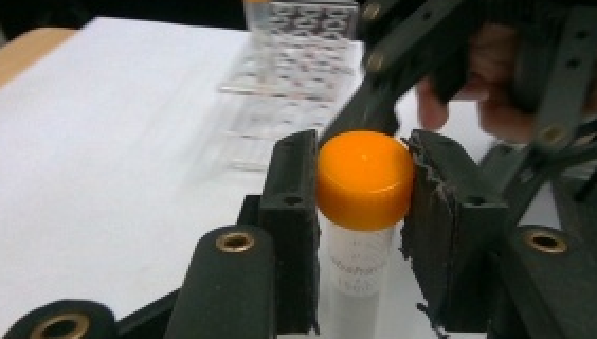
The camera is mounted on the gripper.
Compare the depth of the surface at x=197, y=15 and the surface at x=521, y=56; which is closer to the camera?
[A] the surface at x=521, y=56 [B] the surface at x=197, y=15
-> [A] the surface at x=521, y=56
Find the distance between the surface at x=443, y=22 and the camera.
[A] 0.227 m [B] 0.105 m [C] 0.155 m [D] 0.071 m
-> [C] 0.155 m
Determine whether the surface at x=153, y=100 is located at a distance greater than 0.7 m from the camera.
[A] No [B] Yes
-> [A] No
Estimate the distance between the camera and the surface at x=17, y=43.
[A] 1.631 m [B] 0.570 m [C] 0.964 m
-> [B] 0.570 m
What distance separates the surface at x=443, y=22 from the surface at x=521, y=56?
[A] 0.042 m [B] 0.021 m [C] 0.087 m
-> [A] 0.042 m
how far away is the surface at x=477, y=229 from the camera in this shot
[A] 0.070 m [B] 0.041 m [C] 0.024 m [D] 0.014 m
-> [A] 0.070 m
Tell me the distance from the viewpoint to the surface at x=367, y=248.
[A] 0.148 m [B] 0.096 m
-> [B] 0.096 m
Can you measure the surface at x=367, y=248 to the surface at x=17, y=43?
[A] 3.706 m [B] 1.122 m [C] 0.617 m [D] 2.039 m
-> [C] 0.617 m
